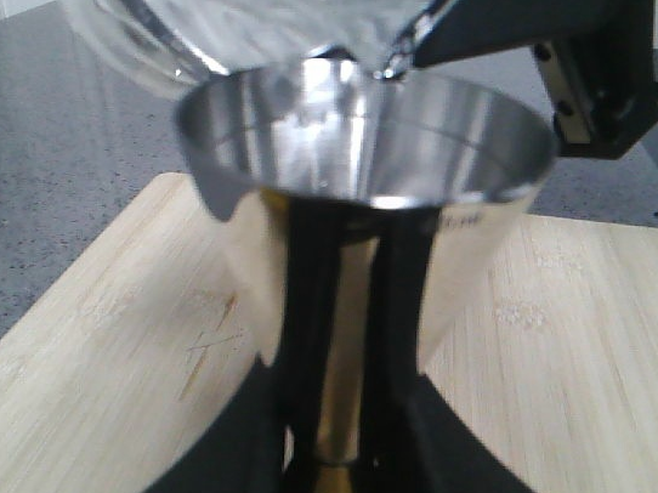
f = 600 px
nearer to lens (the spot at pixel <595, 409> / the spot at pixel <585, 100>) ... spot at pixel <585, 100>
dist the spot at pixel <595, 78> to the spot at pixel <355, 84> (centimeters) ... 6.1
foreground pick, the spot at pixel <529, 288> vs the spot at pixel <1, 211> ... spot at pixel <529, 288>
